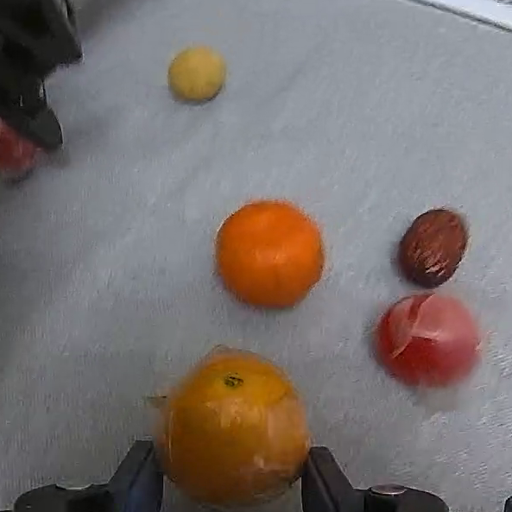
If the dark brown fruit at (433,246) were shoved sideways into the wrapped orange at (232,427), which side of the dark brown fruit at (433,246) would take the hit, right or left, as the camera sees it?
left
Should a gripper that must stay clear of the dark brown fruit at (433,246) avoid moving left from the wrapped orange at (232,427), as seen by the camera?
no
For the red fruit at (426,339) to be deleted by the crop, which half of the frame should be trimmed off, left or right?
right
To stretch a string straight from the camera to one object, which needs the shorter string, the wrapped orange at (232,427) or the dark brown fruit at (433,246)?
the wrapped orange
